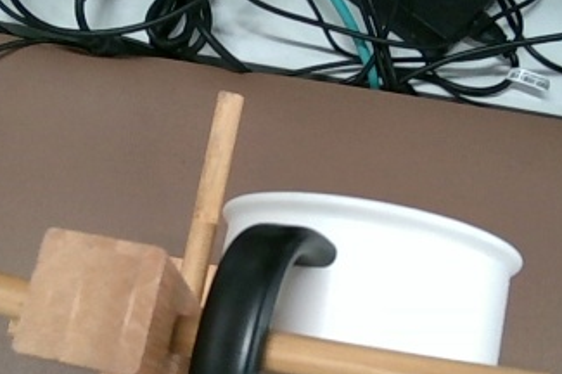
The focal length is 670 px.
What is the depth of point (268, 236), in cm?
15.7
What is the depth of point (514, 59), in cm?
53.0
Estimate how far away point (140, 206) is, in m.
0.488
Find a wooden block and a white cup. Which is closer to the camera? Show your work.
Wooden block: pixel (104, 305), depth ≈ 13.1 cm
White cup: pixel (415, 283), depth ≈ 17.1 cm
Comparison: 13.1 < 17.1
Closer to the camera: wooden block
